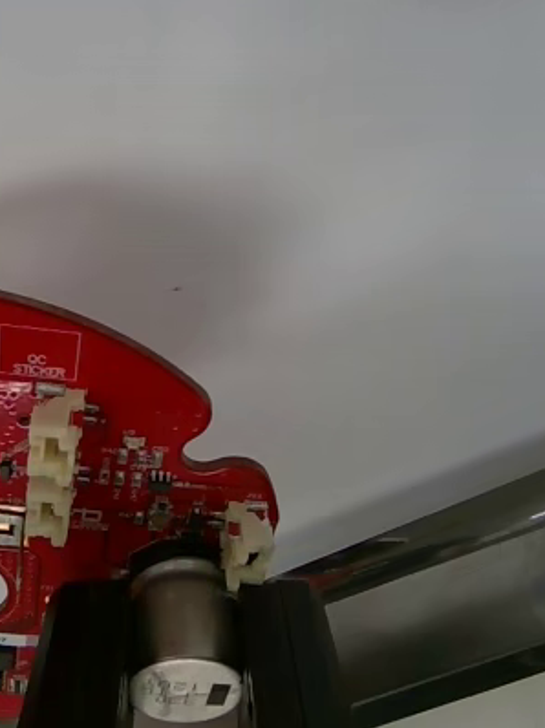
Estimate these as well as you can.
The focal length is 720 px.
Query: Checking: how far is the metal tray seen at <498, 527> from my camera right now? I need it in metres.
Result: ~0.174 m.
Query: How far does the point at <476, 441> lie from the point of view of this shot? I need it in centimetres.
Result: ~16.8 cm.
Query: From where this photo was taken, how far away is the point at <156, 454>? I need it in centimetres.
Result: ~11.3 cm.
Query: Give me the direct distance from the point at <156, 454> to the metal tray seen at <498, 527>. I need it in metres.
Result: ~0.094 m.
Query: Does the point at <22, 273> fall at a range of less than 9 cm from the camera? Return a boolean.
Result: False
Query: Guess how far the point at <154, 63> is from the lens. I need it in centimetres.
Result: ~11.0 cm.
